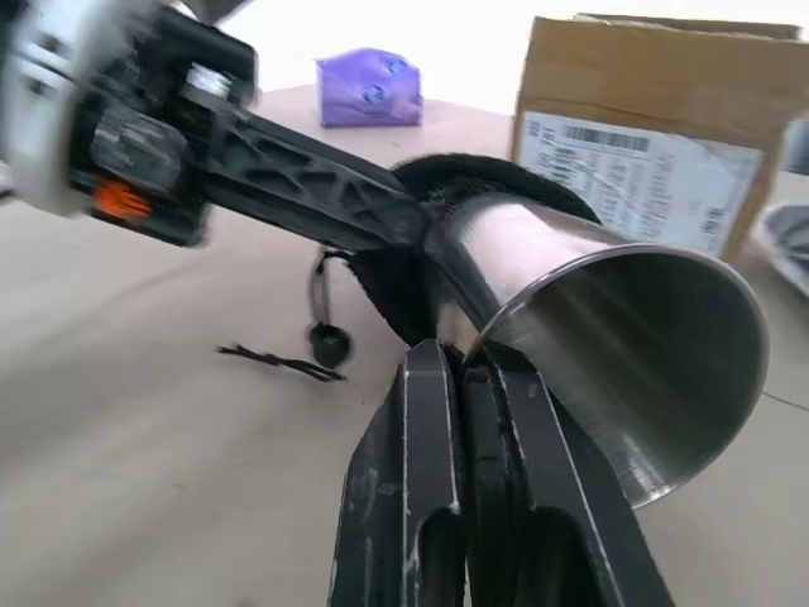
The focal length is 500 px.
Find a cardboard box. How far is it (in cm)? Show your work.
Location: (656, 113)
Endpoints: (519, 96), (782, 149)
Apparent span = √((782 − 519)² + (149 − 96)²) = 268 px
True span ≈ 13.2 cm
Depth = focal length × true span ÷ apparent span = 500 × 13.2 ÷ 268 = 24.6 cm
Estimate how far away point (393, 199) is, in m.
0.138
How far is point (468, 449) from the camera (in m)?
0.067
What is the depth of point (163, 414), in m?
0.197
